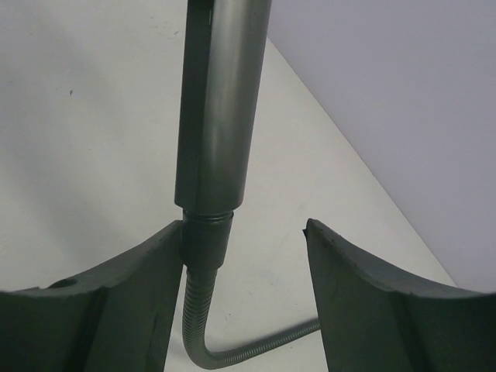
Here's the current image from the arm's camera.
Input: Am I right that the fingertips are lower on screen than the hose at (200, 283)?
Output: No
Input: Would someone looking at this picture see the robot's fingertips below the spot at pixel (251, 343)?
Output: No
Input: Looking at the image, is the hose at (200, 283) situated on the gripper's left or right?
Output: Left
